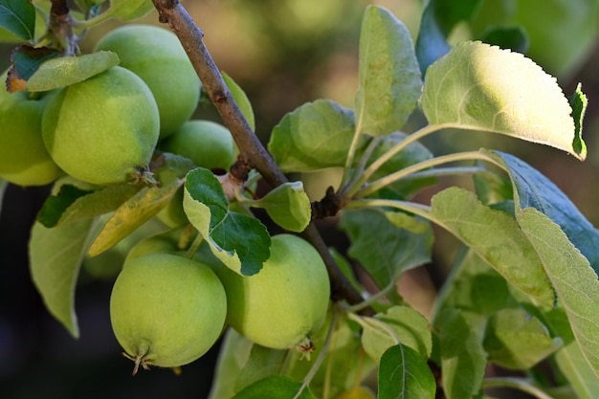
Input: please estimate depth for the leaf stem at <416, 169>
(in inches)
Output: 16.6 inches
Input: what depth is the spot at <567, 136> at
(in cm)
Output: 35.1 centimetres
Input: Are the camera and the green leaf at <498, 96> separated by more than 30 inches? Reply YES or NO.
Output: NO
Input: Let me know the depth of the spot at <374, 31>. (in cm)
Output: 41.2 centimetres
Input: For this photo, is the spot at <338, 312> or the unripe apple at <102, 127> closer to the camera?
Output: The unripe apple at <102, 127>
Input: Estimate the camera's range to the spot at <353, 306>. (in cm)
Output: 42.8 centimetres
